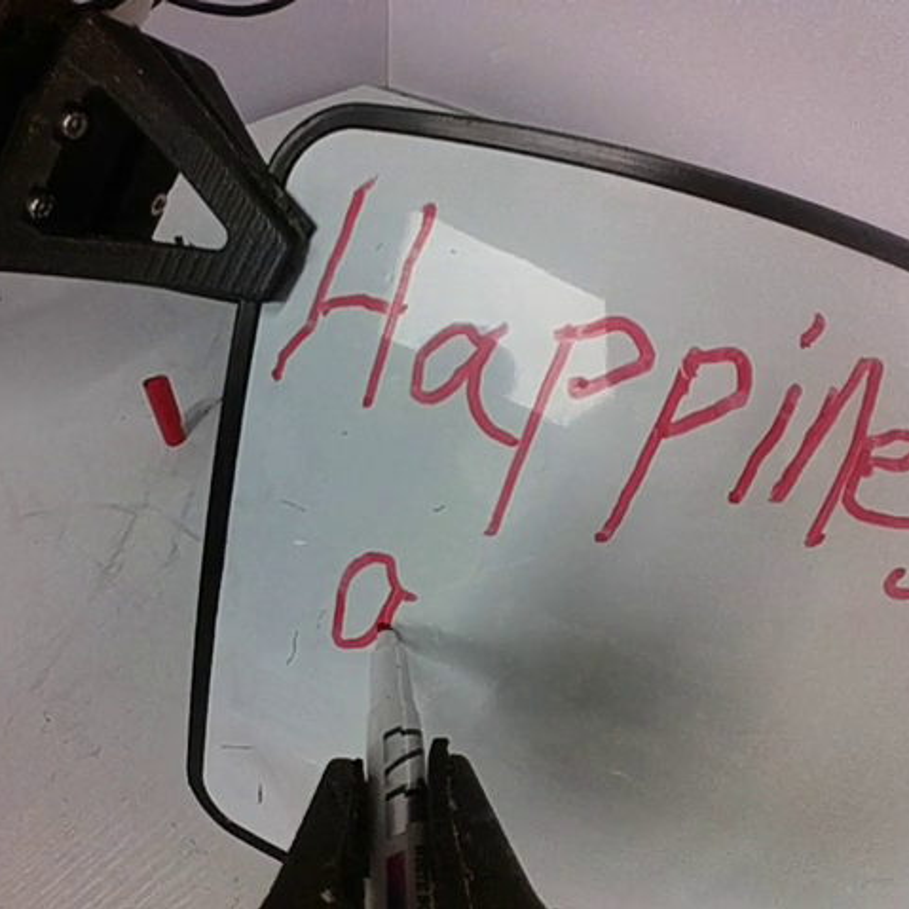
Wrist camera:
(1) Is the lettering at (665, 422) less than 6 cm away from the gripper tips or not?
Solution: No
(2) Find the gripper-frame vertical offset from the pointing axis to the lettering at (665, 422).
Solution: 4.3 cm up
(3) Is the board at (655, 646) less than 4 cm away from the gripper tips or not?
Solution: No
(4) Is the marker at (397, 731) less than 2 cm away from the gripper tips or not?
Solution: Yes
